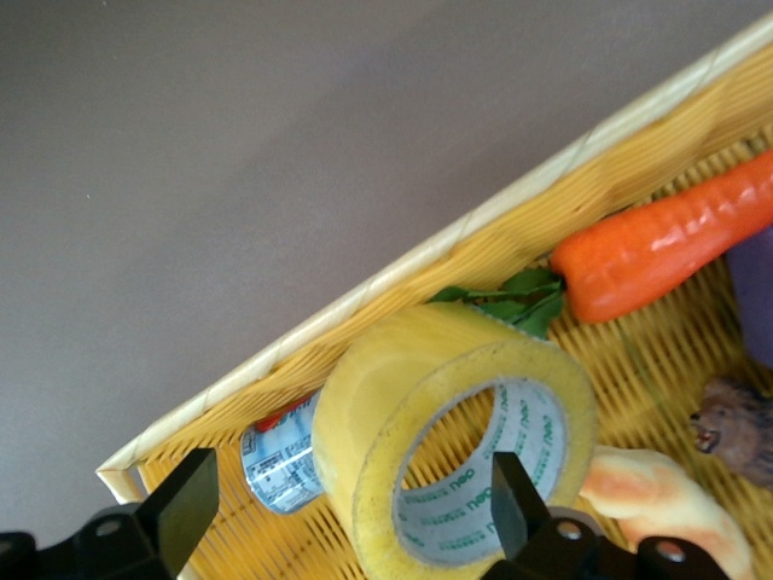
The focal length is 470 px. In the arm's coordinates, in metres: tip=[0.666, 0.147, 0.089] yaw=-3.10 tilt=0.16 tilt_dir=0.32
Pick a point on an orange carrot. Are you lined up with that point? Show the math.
Orange carrot: at (623, 262)
Going straight down, the gripper lands at: (358, 462)
Gap right in the image ≈ 0.102 m
Gap up in the image ≈ 0.065 m
Image right, in the arm's axes = (cos(yaw), sin(yaw)) = (cos(-3.10), sin(-3.10)) = (-0.999, -0.042)
Image up, in the arm's axes = (-sin(yaw), cos(yaw)) = (0.042, -0.999)
Move = gap right * image right + gap up * image up = 0.102 * (-0.999, -0.042) + 0.065 * (0.042, -0.999) = (-0.099, -0.069) m
Goal = tip + move = (0.666, 0.147) + (-0.099, -0.069) = (0.567, 0.078) m
Distance to move = sqrt((-0.099)^2 + (-0.069)^2) = 0.121 m
Lined up (within 0.02 m)? 0.121 >= 0.02, so no
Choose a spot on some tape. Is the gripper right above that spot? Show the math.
Tape: at (430, 355)
Going straight down, the gripper lands at: (358, 462)
Gap right in the image ≈ 0.025 m
Gap up in the image ≈ 0.036 m
Image right, in the arm's axes = (cos(yaw), sin(yaw)) = (cos(-3.10), sin(-3.10)) = (-0.999, -0.042)
Image up, in the arm's axes = (-sin(yaw), cos(yaw)) = (0.042, -0.999)
Move = gap right * image right + gap up * image up = 0.025 * (-0.999, -0.042) + 0.036 * (0.042, -0.999) = (-0.023, -0.037) m
Goal = tip + move = (0.666, 0.147) + (-0.023, -0.037) = (0.643, 0.110) m
Distance to move = sqrt((-0.023)^2 + (-0.037)^2) = 0.044 m
Lined up (within 0.02 m)? 0.044 >= 0.02, so no
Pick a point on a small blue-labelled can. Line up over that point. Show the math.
Small blue-labelled can: at (278, 462)
Going straight down, the gripper lands at: (358, 462)
Gap right in the image ≈ -0.045 m
Gap up in the image ≈ -0.025 m
Image right, in the arm's axes = (cos(yaw), sin(yaw)) = (cos(-3.10), sin(-3.10)) = (-0.999, -0.042)
Image up, in the arm's axes = (-sin(yaw), cos(yaw)) = (0.042, -0.999)
Move = gap right * image right + gap up * image up = -0.045 * (-0.999, -0.042) + (-0.025) * (0.042, -0.999) = (0.044, 0.027) m
Goal = tip + move = (0.666, 0.147) + (0.044, 0.027) = (0.710, 0.174) m
Distance to move = sqrt(0.044^2 + 0.027^2) = 0.052 m
Lined up to begin with (within 0.02 m)? 0.052 >= 0.02, so no
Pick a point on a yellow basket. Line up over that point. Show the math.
Yellow basket: at (650, 359)
Going straight down, the gripper lands at: (358, 462)
Gap right in the image ≈ 0.129 m
Gap up in the image ≈ 0.014 m
Image right, in the arm's axes = (cos(yaw), sin(yaw)) = (cos(-3.10), sin(-3.10)) = (-0.999, -0.042)
Image up, in the arm's axes = (-sin(yaw), cos(yaw)) = (0.042, -0.999)
Move = gap right * image right + gap up * image up = 0.129 * (-0.999, -0.042) + 0.014 * (0.042, -0.999) = (-0.128, -0.019) m
Goal = tip + move = (0.666, 0.147) + (-0.128, -0.019) = (0.538, 0.128) m
Distance to move = sqrt((-0.128)^2 + (-0.019)^2) = 0.129 m
Lined up to begin with (within 0.02 m)? 0.129 >= 0.02, so no
